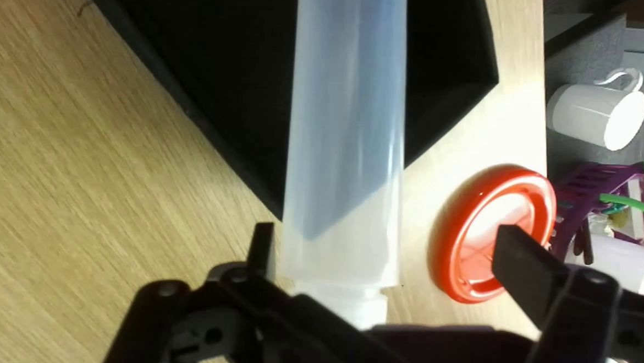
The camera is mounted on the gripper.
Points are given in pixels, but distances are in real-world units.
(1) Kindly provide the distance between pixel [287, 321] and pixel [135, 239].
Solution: 16.9 centimetres
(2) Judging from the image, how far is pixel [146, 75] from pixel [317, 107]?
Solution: 9.8 centimetres
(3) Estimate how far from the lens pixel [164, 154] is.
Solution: 21.6 centimetres
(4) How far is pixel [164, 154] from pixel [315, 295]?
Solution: 11.8 centimetres
